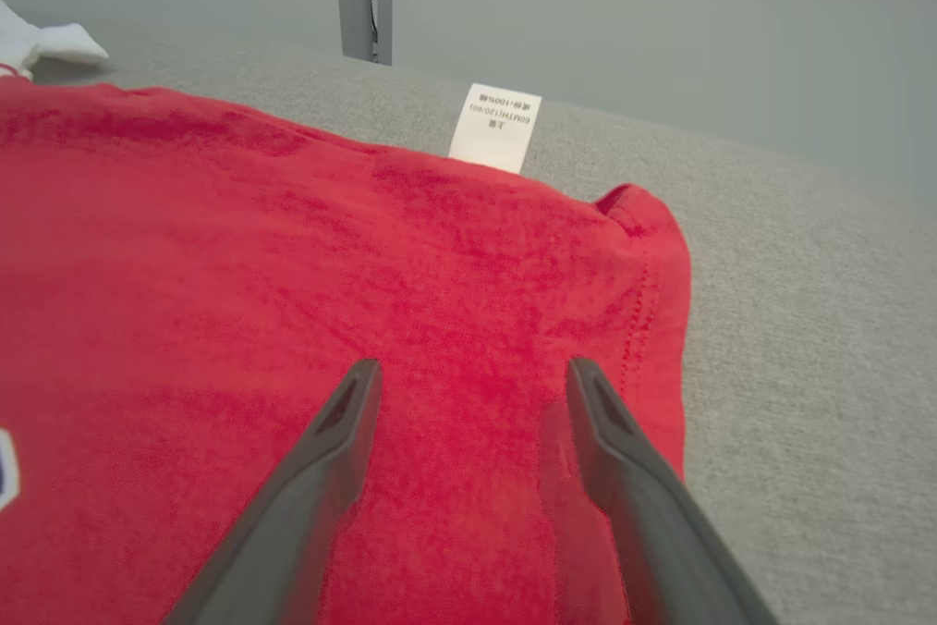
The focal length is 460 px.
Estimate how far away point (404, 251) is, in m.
0.144
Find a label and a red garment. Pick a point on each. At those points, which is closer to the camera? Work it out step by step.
Label: pixel (496, 122), depth ~ 15.5 cm
Red garment: pixel (164, 251), depth ~ 13.0 cm
Compare the depths: 13.0 < 15.5
Closer to the camera: red garment
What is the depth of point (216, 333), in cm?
11.7
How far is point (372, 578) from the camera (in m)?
0.088
